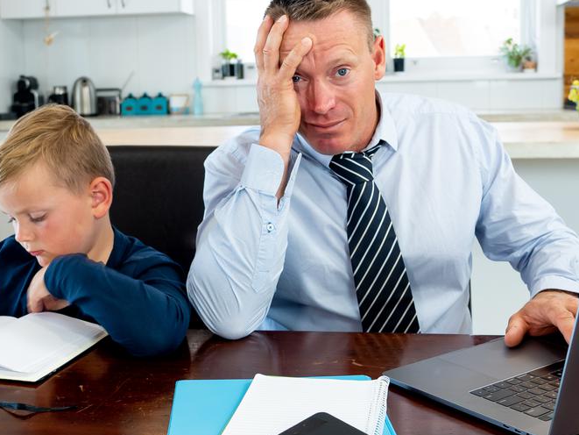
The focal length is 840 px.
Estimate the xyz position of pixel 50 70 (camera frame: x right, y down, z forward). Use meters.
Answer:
(-1.49, -0.92, 5.23)

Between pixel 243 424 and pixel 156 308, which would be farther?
pixel 156 308

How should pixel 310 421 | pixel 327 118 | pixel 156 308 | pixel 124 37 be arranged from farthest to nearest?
pixel 124 37
pixel 327 118
pixel 156 308
pixel 310 421

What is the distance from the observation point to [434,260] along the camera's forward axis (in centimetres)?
152

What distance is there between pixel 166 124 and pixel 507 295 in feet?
8.63

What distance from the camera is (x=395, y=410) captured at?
934 mm

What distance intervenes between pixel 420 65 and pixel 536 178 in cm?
269

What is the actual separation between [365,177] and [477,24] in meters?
3.83

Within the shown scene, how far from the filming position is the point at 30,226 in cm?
133

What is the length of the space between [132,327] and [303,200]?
1.62 ft

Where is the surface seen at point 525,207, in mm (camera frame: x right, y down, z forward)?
(439, -19, 1544)

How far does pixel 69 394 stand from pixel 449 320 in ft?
2.58

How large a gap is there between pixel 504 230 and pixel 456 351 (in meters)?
0.50

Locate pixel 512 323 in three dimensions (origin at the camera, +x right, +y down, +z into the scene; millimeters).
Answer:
(310, 147, 1155)

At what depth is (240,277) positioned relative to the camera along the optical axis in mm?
1297

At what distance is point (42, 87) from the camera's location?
207 inches

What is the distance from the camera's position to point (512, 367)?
3.43 feet

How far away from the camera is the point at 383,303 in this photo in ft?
4.79

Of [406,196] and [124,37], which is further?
[124,37]

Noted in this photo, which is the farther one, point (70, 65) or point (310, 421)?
point (70, 65)

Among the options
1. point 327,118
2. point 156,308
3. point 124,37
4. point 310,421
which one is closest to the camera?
point 310,421

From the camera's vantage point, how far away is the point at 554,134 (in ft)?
8.16

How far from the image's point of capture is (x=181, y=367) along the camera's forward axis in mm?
1113
